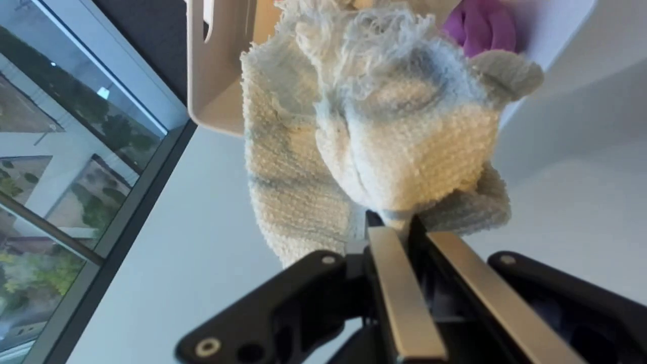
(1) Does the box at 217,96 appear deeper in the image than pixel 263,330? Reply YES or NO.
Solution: YES.
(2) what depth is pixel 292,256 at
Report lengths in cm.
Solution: Roughly 16.8 centimeters.
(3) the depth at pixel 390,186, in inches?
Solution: Roughly 5.5 inches.
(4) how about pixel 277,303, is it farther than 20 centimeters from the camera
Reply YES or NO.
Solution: NO.
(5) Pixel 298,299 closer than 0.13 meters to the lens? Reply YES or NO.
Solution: YES.
